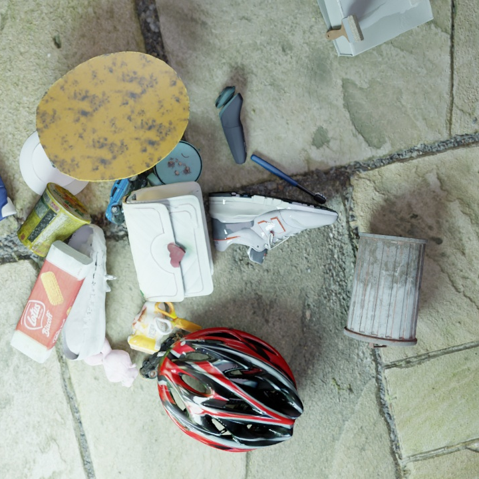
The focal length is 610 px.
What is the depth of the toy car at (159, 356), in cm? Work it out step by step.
Edges: (180, 329), (146, 378)
True span parallel to the image plane ~ 11.3 cm
Span in the image = sqrt((180 - 146)**2 + (378 - 329)**2) = 60 px
Distance from the camera = focal length * true span / span in the image = 610 * 11.3 / 60 = 114.9 cm
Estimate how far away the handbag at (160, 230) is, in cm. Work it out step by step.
Edges: (159, 186), (179, 301)
True span parallel to the image plane ~ 20.8 cm
Span in the image = sqrt((179 - 159)**2 + (301 - 186)**2) = 117 px
Distance from the camera = focal length * true span / span in the image = 610 * 20.8 / 117 = 108.4 cm
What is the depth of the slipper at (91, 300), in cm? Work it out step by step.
Edges: (93, 224), (83, 359)
True span parallel to the image plane ~ 24.8 cm
Span in the image = sqrt((93 - 83)**2 + (359 - 224)**2) = 135 px
Distance from the camera = focal length * true span / span in the image = 610 * 24.8 / 135 = 112.1 cm
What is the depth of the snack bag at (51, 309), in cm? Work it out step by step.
Edges: (74, 249), (25, 354)
True span parallel to the image plane ~ 20.7 cm
Span in the image = sqrt((74 - 25)**2 + (354 - 249)**2) = 116 px
Distance from the camera = focal length * true span / span in the image = 610 * 20.7 / 116 = 108.9 cm
